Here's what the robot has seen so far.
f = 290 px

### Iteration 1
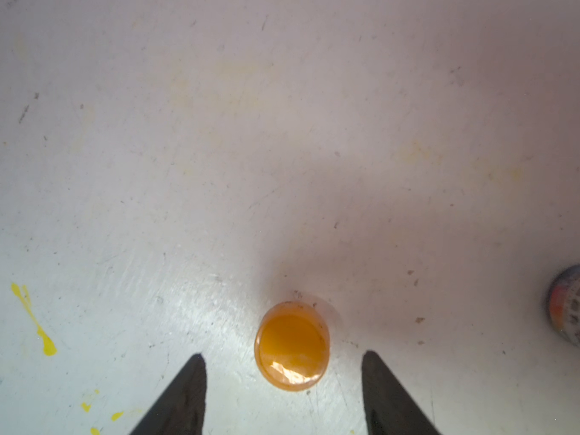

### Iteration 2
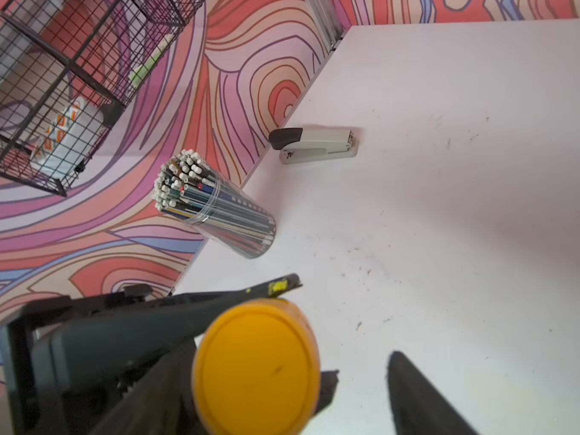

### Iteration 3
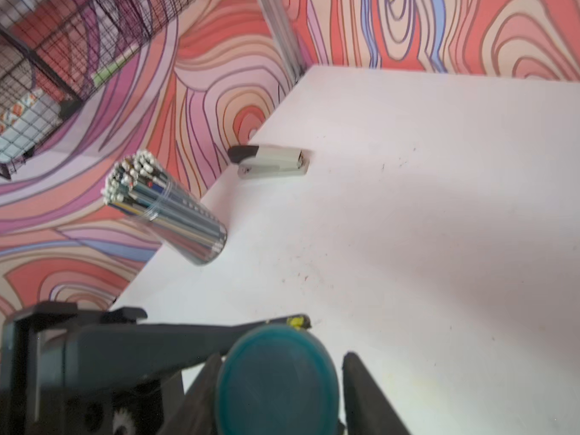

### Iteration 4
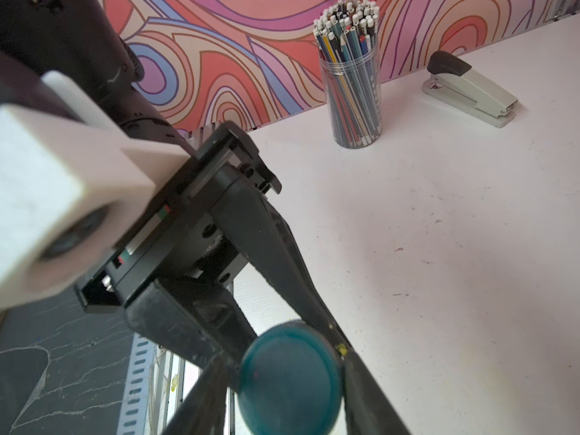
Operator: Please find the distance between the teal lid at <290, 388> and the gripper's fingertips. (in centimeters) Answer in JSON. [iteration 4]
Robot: {"result_cm": 0.7}
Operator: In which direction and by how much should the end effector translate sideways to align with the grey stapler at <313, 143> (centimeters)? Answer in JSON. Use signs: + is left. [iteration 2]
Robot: {"left_cm": -4.1}
